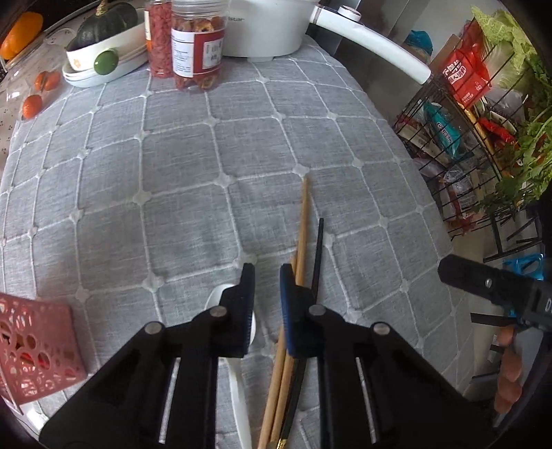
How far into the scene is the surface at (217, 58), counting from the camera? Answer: About 17.4 cm
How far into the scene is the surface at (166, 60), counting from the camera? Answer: About 17.8 cm
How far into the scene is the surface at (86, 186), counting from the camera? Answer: About 14.1 cm
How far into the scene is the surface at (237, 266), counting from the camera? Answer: About 15.0 cm
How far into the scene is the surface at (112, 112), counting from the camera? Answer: About 17.2 cm
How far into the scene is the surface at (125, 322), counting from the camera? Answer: About 11.7 cm
